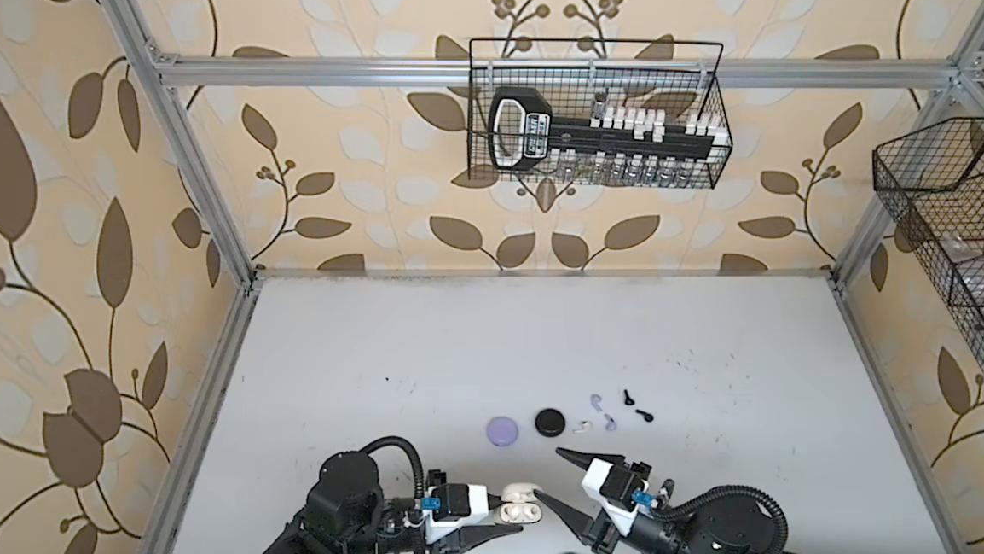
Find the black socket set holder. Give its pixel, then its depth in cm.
(613, 143), 84.4 cm
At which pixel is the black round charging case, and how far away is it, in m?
(550, 422), 1.006 m
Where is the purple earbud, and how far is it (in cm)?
(597, 398), 104.2 cm
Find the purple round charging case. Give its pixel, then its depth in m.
(500, 431), 1.004 m
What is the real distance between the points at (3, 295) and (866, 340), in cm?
132.1
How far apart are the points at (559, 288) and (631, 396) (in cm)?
28.4
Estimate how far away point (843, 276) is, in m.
1.235
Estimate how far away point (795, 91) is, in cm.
97.3
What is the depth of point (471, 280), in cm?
122.1
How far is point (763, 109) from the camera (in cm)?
99.2
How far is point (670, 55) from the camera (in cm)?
92.4
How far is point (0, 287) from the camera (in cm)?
68.0
